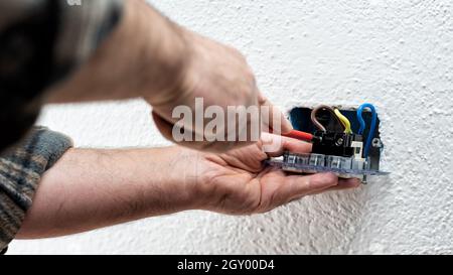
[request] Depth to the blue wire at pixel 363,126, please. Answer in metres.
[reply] Roughly 0.928 m
